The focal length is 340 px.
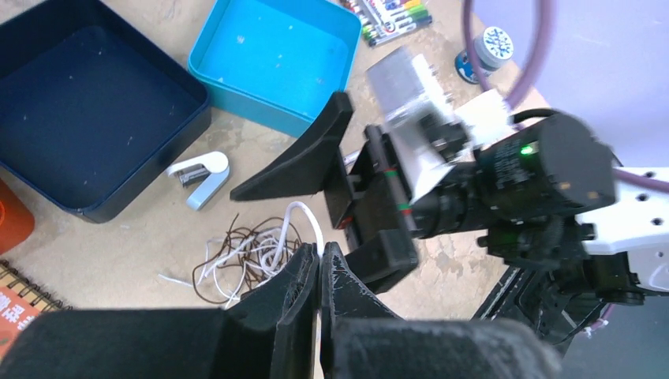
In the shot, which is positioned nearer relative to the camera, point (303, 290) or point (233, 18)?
point (303, 290)

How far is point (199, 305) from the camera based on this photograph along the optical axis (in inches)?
14.51

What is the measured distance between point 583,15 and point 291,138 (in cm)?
52.9

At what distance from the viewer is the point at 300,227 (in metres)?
0.428

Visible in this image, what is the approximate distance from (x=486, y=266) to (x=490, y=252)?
24.8cm

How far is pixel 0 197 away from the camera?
0.301m

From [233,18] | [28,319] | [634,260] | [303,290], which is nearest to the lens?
[303,290]

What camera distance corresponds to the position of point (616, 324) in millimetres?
551

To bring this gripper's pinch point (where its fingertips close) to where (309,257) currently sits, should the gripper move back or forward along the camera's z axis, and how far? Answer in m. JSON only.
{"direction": "back", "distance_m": 0.028}

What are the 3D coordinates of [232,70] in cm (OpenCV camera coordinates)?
(-14.3, -16.2, 44.9)

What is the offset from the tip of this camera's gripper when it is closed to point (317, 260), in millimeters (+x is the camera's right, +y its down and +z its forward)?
(0, -1, -31)

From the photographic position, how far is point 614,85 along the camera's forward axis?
58.4 centimetres

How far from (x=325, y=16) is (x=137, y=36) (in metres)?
0.247

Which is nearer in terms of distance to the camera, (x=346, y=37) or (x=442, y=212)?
(x=442, y=212)

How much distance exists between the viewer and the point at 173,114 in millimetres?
409

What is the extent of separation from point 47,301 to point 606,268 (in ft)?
2.059

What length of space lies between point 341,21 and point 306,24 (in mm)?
57

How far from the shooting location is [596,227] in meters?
0.245

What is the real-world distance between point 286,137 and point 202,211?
143mm

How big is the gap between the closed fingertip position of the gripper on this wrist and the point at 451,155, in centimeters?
7.5

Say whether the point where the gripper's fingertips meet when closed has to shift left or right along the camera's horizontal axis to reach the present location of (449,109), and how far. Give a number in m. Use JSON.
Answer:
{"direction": "right", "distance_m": 0.057}

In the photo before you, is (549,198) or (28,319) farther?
(28,319)

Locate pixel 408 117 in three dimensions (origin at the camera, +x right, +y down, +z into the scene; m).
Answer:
(0.032, -0.035, 0.156)

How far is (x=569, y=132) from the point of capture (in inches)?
7.70

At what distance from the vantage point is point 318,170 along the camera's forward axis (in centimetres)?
26.9

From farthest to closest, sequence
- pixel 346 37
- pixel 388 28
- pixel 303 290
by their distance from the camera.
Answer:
pixel 388 28 > pixel 346 37 > pixel 303 290

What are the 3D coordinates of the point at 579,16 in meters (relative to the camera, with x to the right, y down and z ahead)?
(0.402, -0.295, 0.561)
